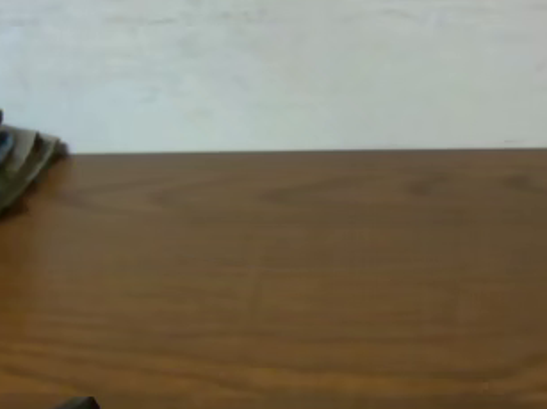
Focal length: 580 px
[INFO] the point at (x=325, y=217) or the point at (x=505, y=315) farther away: point at (x=325, y=217)
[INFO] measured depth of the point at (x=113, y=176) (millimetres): 620
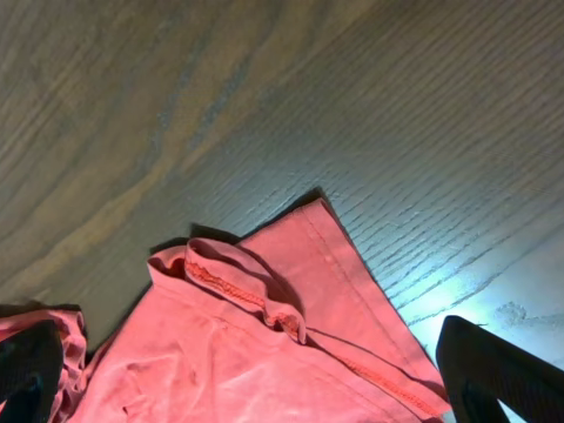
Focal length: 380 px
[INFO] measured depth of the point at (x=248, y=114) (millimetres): 209
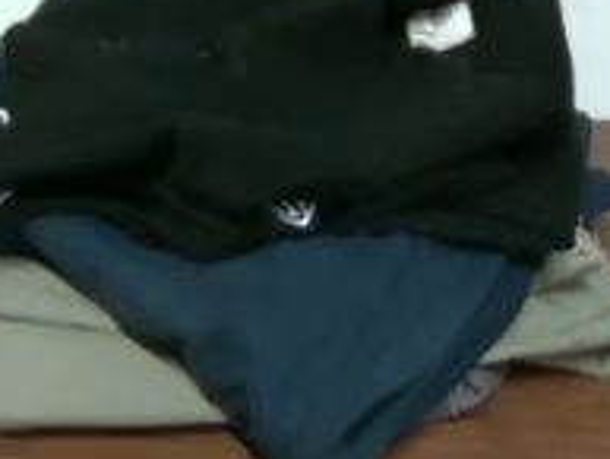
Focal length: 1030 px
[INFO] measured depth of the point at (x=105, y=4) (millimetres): 438
